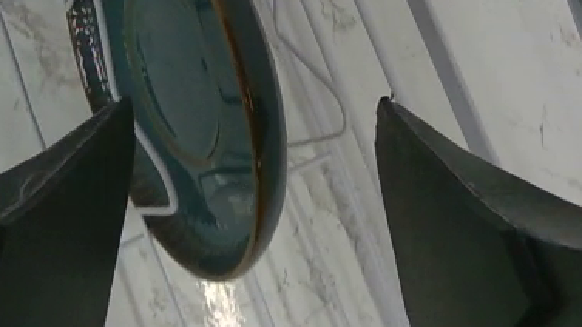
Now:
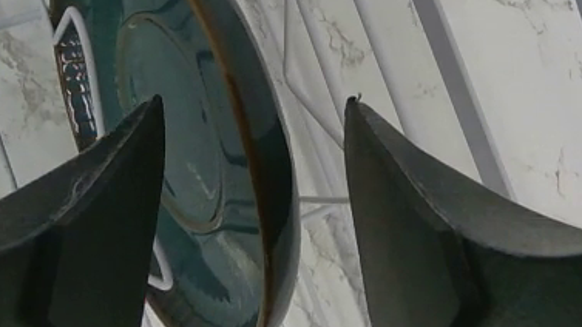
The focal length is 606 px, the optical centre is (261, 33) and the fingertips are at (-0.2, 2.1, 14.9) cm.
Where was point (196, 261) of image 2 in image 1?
[194, 193]
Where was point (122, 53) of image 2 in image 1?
[129, 12]
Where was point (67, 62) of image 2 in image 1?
[78, 28]
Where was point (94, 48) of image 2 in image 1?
[104, 6]
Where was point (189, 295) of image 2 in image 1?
[189, 220]
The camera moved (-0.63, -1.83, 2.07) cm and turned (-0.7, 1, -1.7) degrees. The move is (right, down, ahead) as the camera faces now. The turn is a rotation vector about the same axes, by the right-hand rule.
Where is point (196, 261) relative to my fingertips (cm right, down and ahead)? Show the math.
Match in image 1: (194, 193)
Lens distortion: small
With the camera's turn undone = (194, 193) rotated by (0.7, -1, 1.7) degrees = (179, 183)
Shift in y = 183 - 261 = -78 px
Pixels from centre = 183 - 33 = 150 px
Depth = (focal length * move down - pixels from centre * move ahead) / shift = (606 * (-1.83) - 150 * 2.07) / (-78) = (-1108.98 - 310.5) / (-78) = -1419.48 / (-78) = 18.2 cm
Right of the camera = (x - centre x) * depth / focal length = (196 - 261) * 18.2 / 606 = -2.0 cm
Down from the camera = (y - centre y) * depth / focal length = (261 - 33) * 18.2 / 606 = 6.8 cm
From the fingertips = (right, down, depth) - fingertips = (-2.0, 6.8, 18.2) - (-0.2, 2.1, 14.9) = (-1.8, 4.7, 3.3) cm
Would closing now pinch that exact spot? no
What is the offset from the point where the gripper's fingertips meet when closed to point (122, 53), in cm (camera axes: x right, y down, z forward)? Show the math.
Match in image 1: (129, 12)
Lens distortion: small
With the camera's turn undone = (129, 12) rotated by (0.7, -1, 1.7) degrees = (119, 0)
Shift in y = 0 - 53 = -53 px
Pixels from centre = 0 - 33 = -33 px
Depth = (focal length * move down - pixels from centre * move ahead) / shift = (606 * (-1.83) - (-33) * 2.07) / (-53) = (-1108.98 - (-68.31)) / (-53) = -1040.67 / (-53) = 19.6 cm
Right of the camera = (x - centre x) * depth / focal length = (122 - 261) * 19.6 / 606 = -4.5 cm
Down from the camera = (y - centre y) * depth / focal length = (53 - 33) * 19.6 / 606 = 0.6 cm
From the fingertips = (right, down, depth) - fingertips = (-4.5, 0.6, 19.6) - (-0.2, 2.1, 14.9) = (-4.3, -1.5, 4.7) cm
Would closing now pinch that exact spot? no
